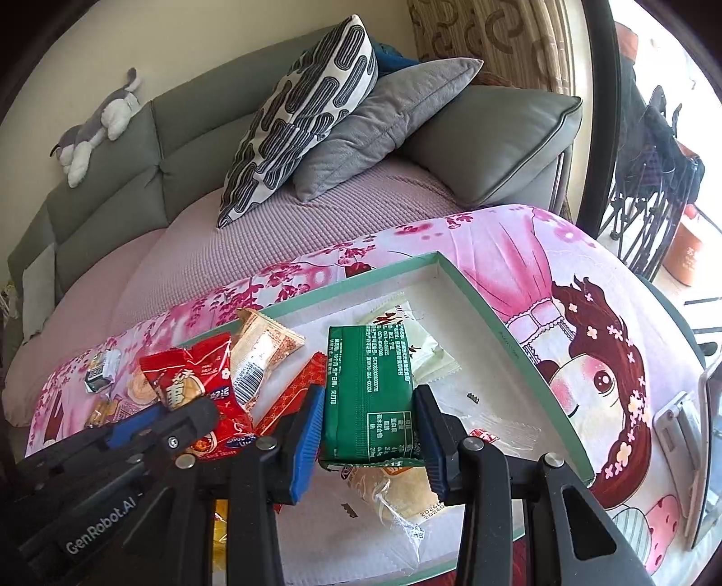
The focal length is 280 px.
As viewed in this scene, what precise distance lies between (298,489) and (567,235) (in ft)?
1.252

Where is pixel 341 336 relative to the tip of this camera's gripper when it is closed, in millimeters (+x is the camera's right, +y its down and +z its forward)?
(-13, -27, 9)

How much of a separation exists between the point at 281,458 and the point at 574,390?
0.203 meters

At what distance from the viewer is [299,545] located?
13.2 cm

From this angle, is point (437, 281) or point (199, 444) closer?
point (199, 444)

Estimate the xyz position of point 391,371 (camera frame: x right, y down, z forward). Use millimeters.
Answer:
(11, 24, 124)

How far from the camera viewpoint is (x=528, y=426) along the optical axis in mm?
153

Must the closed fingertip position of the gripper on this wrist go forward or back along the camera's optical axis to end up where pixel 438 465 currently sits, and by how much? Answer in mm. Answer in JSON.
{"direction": "back", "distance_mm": 55}

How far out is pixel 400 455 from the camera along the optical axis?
0.102 m

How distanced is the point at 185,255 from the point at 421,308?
42.2 cm

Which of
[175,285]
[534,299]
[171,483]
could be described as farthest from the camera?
[175,285]

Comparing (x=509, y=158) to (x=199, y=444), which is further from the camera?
(x=509, y=158)

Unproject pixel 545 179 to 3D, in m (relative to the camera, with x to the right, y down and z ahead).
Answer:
(0.309, -0.238, 0.359)

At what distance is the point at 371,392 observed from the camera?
11.8 cm

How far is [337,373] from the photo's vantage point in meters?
0.125

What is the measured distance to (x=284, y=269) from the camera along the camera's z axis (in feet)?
1.066

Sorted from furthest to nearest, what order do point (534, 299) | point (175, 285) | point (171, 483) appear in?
point (175, 285) → point (534, 299) → point (171, 483)

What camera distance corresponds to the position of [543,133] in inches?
11.38

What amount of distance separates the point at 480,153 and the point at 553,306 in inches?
10.66

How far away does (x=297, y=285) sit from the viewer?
29.6cm

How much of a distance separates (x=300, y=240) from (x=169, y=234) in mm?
469

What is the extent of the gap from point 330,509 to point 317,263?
25.4 cm

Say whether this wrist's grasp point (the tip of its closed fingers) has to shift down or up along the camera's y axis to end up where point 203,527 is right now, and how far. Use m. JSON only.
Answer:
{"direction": "down", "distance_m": 0.020}

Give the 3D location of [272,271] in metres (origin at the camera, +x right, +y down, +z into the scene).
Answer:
(-0.117, -0.059, 0.330)

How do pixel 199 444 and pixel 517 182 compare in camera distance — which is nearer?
pixel 199 444

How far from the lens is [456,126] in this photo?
0.362m

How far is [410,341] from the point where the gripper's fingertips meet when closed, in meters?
0.083
